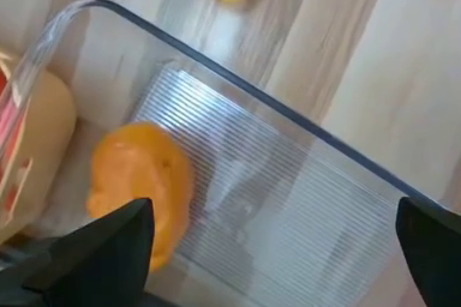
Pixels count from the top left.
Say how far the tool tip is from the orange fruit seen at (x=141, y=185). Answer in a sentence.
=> Distance is 12.9 centimetres.
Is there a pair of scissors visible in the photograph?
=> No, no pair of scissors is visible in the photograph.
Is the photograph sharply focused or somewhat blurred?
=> The photograph is somewhat blurred, with few crisp details.
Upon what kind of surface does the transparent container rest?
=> On a wood-patterned surface
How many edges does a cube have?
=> A cube has twelve edges.
